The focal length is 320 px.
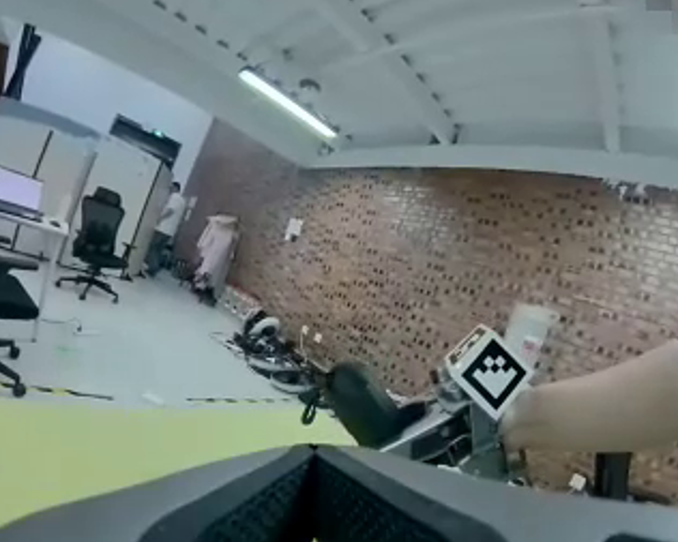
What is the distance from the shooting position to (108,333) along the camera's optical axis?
7.150 feet

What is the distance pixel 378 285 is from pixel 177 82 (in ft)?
10.677

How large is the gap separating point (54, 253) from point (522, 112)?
12.183ft

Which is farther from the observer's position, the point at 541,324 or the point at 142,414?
the point at 541,324

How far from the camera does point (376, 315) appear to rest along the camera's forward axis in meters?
3.168

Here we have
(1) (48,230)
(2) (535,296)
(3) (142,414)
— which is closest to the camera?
(3) (142,414)

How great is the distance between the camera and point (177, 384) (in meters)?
1.913

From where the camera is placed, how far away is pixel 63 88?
468.2cm

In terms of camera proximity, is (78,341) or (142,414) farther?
(78,341)

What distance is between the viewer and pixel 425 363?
105.86 inches

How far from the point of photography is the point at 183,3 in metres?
2.267

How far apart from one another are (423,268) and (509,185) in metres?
1.048

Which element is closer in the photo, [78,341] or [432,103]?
[78,341]

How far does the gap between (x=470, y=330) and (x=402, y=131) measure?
7.773 feet

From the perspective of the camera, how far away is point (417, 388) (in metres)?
2.669

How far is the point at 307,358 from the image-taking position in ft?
11.767

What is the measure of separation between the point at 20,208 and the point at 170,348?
1572mm

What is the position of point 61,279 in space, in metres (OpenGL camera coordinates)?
(-2.796, -0.068, -2.611)

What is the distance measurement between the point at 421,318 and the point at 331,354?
1.093 metres

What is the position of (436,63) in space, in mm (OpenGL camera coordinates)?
(806, 1664, -2342)

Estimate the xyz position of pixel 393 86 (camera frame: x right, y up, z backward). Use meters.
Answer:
(0.482, 1.556, -2.549)

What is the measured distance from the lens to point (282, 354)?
3.332 meters

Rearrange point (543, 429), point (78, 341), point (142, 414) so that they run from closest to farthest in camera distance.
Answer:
point (543, 429) → point (142, 414) → point (78, 341)
